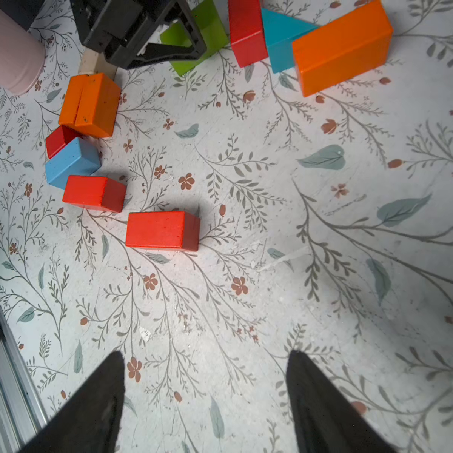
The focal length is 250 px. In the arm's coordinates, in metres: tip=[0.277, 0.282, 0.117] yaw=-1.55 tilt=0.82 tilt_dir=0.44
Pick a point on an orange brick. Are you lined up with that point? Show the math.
Orange brick: pixel (344, 49)
Going straight down, the gripper lands at: (267, 332)
Error right in the image ≈ 0.071 m
Error up in the image ≈ 0.180 m
Image right, in the arm's axes = (cos(yaw), sin(yaw)) = (cos(-1.55), sin(-1.55)) = (0.021, -1.000)
Image up, in the arm's axes = (-sin(yaw), cos(yaw)) = (1.000, 0.021)
Move = error right × image right + error up × image up = 0.071 × (0.021, -1.000) + 0.180 × (1.000, 0.021) = (0.181, -0.067) m
Target = tip + move = (0.277, 0.282) + (0.181, -0.067) = (0.458, 0.215) m
Length of the move = √(0.181² + (-0.067)²) = 0.193 m
Lined up (within 0.02 m)? 0.193 ≥ 0.02, so no
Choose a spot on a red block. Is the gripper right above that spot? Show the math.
Red block: pixel (156, 230)
Going straight down, the gripper lands at: (267, 332)
Error right in the image ≈ -0.083 m
Error up in the image ≈ 0.074 m
Image right, in the arm's axes = (cos(yaw), sin(yaw)) = (cos(-1.55), sin(-1.55)) = (0.021, -1.000)
Image up, in the arm's axes = (-sin(yaw), cos(yaw)) = (1.000, 0.021)
Move = error right × image right + error up × image up = -0.083 × (0.021, -1.000) + 0.074 × (1.000, 0.021) = (0.072, 0.085) m
Target = tip + move = (0.277, 0.282) + (0.072, 0.085) = (0.349, 0.367) m
Length of the move = √(0.072² + 0.085²) = 0.111 m
Lined up (within 0.02 m)? 0.111 ≥ 0.02, so no
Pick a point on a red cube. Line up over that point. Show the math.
Red cube: pixel (90, 192)
Going straight down, the gripper lands at: (267, 332)
Error right in the image ≈ -0.166 m
Error up in the image ≈ 0.117 m
Image right, in the arm's axes = (cos(yaw), sin(yaw)) = (cos(-1.55), sin(-1.55)) = (0.021, -1.000)
Image up, in the arm's axes = (-sin(yaw), cos(yaw)) = (1.000, 0.021)
Move = error right × image right + error up × image up = -0.166 × (0.021, -1.000) + 0.117 × (1.000, 0.021) = (0.114, 0.168) m
Target = tip + move = (0.277, 0.282) + (0.114, 0.168) = (0.391, 0.450) m
Length of the move = √(0.114² + 0.168²) = 0.203 m
Lined up before moving (within 0.02 m)? 0.203 ≥ 0.02, so no
